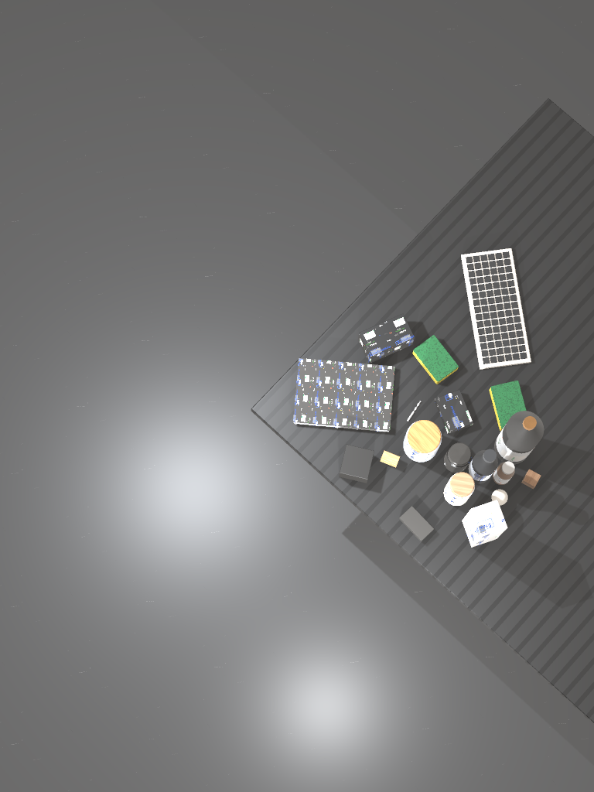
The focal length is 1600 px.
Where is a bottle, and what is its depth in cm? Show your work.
Position in the image: (483, 465)
Edge pixels: (473, 458), (493, 472)
Size in pixels = √((493 - 473)² + (472 - 458)²) = 24 px
Actual size ≈ 5.7 cm
Depth = focal length × actual size / size in pixels = 1600 × 5.7 / 24 = 380.0 cm
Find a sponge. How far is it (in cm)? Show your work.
Position in the image: (435, 359)
Edge pixels: (422, 342), (448, 376)
Size in pixels = √((448 - 422)² + (376 - 342)²) = 43 px
Actual size ≈ 10.7 cm
Depth = focal length × actual size / size in pixels = 1600 × 10.7 / 43 = 398.1 cm
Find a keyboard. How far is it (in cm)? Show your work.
Position in the image: (496, 308)
Edge pixels: (486, 251), (505, 365)
Size in pixels = √((505 - 486)² + (365 - 251)²) = 116 px
Actual size ≈ 29.9 cm
Depth = focal length × actual size / size in pixels = 1600 × 29.9 / 116 = 412.4 cm
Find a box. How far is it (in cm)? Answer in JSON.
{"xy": [484, 523], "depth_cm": 373.4}
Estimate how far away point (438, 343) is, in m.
4.009
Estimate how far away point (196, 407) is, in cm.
492.7
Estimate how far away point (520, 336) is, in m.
4.032
